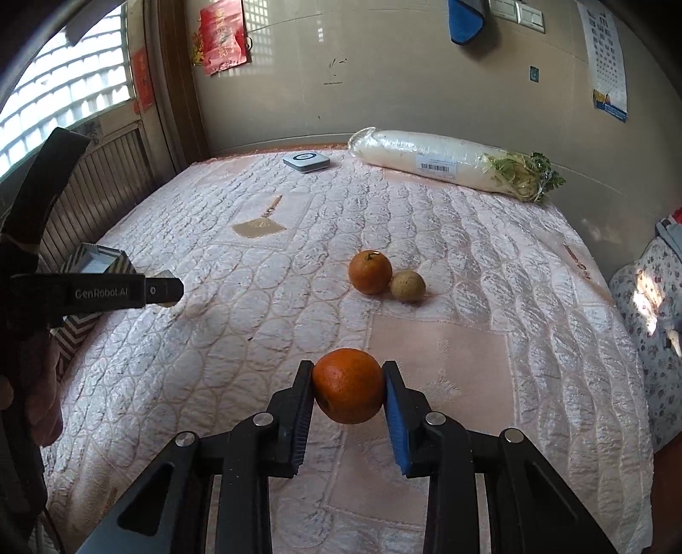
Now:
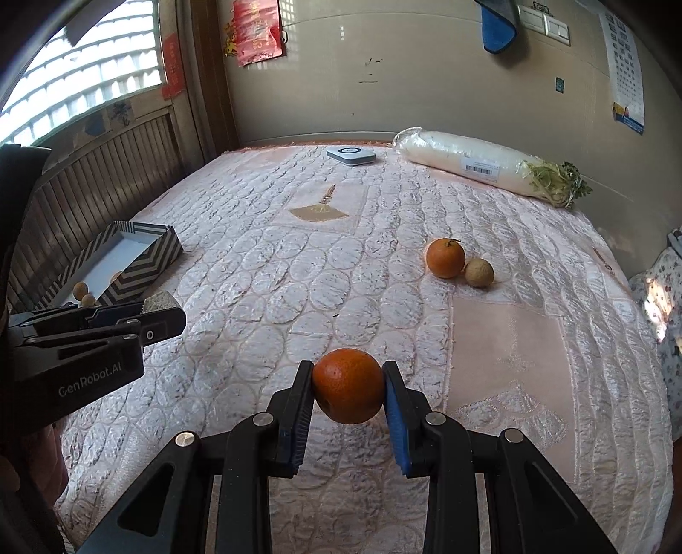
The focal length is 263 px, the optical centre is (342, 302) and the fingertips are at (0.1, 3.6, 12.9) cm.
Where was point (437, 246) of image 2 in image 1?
[358, 259]
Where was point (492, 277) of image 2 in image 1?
[422, 291]
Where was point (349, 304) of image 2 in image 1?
[264, 327]
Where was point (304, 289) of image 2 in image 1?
[226, 312]
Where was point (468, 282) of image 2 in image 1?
[395, 297]
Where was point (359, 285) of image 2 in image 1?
[278, 306]
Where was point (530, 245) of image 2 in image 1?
[484, 248]
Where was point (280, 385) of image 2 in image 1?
[195, 407]
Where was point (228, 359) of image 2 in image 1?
[158, 381]
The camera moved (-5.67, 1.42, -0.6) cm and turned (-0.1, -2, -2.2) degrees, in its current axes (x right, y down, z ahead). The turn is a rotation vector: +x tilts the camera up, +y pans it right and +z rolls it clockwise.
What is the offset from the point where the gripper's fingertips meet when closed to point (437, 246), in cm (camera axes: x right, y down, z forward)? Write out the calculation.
Match in image 1: (358, 259)
Lens distortion: too large to triangulate
Estimated depth ~ 19.7 cm
Right of the camera ~ 7.5 cm
Down from the camera ~ -4.5 cm
Offset = (right, down, depth) - fingertips = (7.5, -4.5, 19.7) - (0.1, 3.6, 12.9) = (7.4, -8.1, 6.8) cm
Between the fingers? no
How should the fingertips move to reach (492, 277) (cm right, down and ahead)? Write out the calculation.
Match in image 1: (422, 291)
Lens distortion: too large to triangulate
Estimated depth ~ 18.6 cm
Right of the camera ~ 12.0 cm
Down from the camera ~ -2.0 cm
Offset = (right, down, depth) - fingertips = (12.0, -2.0, 18.6) - (0.1, 3.6, 12.9) = (11.9, -5.6, 5.7) cm
Between the fingers? no
